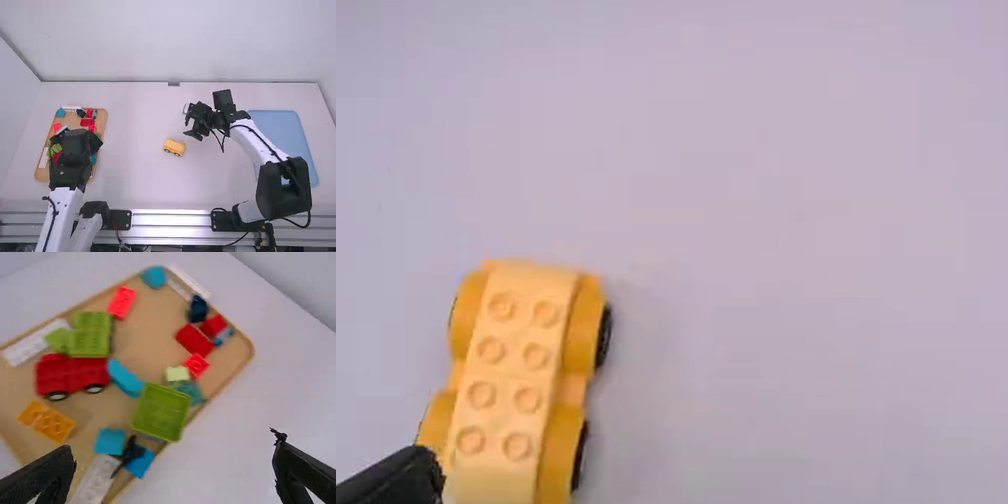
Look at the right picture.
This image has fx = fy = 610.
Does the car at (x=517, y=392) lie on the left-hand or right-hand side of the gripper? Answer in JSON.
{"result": "left"}

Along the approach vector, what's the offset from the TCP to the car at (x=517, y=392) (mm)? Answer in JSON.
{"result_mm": 101}

